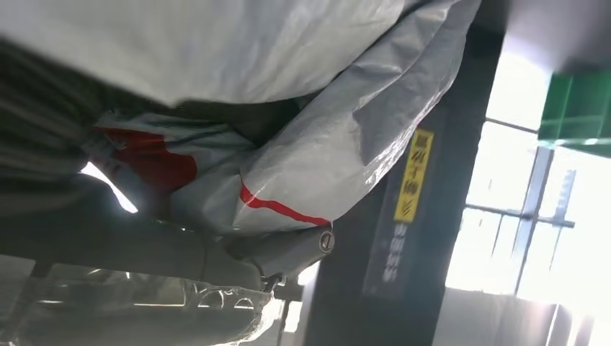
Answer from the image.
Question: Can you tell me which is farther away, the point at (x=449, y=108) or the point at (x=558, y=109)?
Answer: The point at (x=558, y=109)

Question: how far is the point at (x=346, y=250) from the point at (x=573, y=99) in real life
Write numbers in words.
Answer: Fifteen inches

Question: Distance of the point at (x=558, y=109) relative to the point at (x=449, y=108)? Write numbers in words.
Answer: Nine inches

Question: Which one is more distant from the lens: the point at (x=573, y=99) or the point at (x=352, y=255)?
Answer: The point at (x=573, y=99)

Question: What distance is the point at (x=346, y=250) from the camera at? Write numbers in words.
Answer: Twelve inches

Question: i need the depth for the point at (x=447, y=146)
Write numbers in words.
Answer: Thirteen inches

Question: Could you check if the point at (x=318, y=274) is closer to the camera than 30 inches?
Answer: Yes

